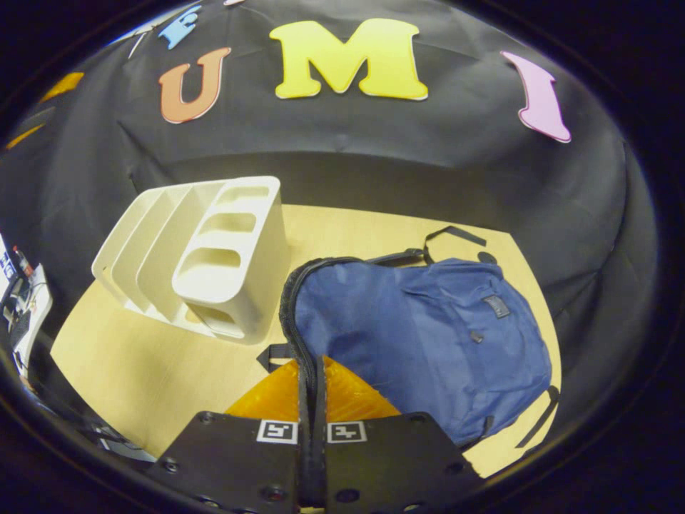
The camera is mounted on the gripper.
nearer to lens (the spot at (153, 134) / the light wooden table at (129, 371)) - The light wooden table at (129, 371)
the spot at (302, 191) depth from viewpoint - 0.667 m
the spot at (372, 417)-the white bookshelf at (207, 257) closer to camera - The spot at (372, 417)
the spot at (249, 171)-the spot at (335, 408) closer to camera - The spot at (335, 408)
